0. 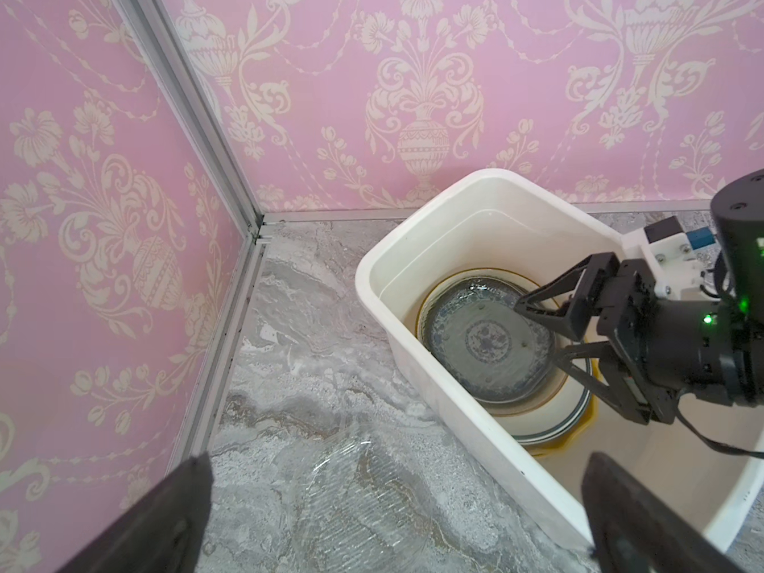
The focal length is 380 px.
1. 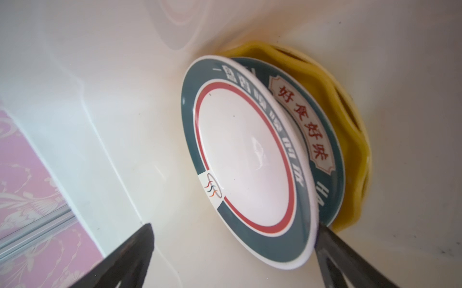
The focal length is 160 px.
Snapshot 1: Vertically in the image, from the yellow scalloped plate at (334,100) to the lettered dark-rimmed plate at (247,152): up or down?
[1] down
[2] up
[1]
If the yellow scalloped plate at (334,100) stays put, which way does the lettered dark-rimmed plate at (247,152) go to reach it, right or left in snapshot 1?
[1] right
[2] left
[1]
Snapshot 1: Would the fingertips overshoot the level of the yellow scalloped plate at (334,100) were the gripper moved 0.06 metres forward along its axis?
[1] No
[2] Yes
[2]
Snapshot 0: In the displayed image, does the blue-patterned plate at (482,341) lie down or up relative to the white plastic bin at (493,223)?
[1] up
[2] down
[2]
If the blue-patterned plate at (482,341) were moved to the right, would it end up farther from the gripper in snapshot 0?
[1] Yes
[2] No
[1]
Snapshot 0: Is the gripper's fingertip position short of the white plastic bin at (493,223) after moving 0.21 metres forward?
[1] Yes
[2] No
[1]
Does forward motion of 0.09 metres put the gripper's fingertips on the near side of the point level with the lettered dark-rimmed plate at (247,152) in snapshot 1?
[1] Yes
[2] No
[2]
